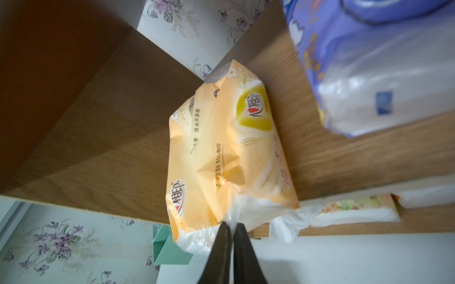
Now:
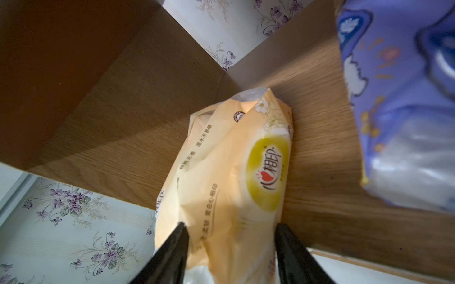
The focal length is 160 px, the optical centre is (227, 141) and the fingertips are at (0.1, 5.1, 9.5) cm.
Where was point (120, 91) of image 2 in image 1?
[99, 107]
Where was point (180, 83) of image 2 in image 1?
[159, 94]
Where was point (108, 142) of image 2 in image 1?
[90, 157]
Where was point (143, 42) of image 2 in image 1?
[119, 61]
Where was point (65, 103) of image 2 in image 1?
[41, 121]
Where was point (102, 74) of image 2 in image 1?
[79, 93]
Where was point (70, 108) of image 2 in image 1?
[47, 127]
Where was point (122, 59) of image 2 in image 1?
[98, 78]
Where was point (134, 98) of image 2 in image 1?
[114, 112]
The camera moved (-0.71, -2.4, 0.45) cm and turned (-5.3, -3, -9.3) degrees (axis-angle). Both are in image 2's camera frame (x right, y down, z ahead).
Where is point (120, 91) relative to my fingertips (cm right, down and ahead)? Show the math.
In image 1: (99, 107)
Lens distortion: small
With the camera's turn undone = (99, 107) rotated by (5.3, 3, 9.3) degrees = (117, 73)
Disparity in y = 73 − 91 = -18 px
Pixels from centre = 73 − 141 = -68 px
Depth = (focal length × move down − pixels from centre × move ahead) / disparity = (160 × (-2.4) − (-68) × 0.45) / (-18) = (-384 − (-30.6)) / (-18) = -353.4 / (-18) = 19.6 cm
Right of the camera ≈ -13.3 cm
Down from the camera ≈ -5.8 cm
From the fingertips = (right, down, depth) − fingertips = (-13.3, -5.8, 19.6) − (0.1, 5.1, 9.5) = (-13.4, -10.9, 10.1) cm
Between the fingers? no
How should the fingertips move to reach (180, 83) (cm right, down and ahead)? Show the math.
In image 1: (159, 94)
Lens distortion: small
With the camera's turn undone = (159, 94) rotated by (5.3, 3, 9.3) degrees = (176, 69)
Disparity in y = 69 − 83 = -14 px
Pixels from centre = 69 − 141 = -72 px
Depth = (focal length × move down − pixels from centre × move ahead) / disparity = (160 × (-2.4) − (-72) × 0.45) / (-14) = (-384 − (-32.4)) / (-14) = -351.6 / (-14) = 25.1 cm
Right of the camera ≈ -7.5 cm
Down from the camera ≈ -8.6 cm
From the fingertips = (right, down, depth) − fingertips = (-7.5, -8.6, 25.1) − (0.1, 5.1, 9.5) = (-7.6, -13.7, 15.6) cm
Between the fingers? no
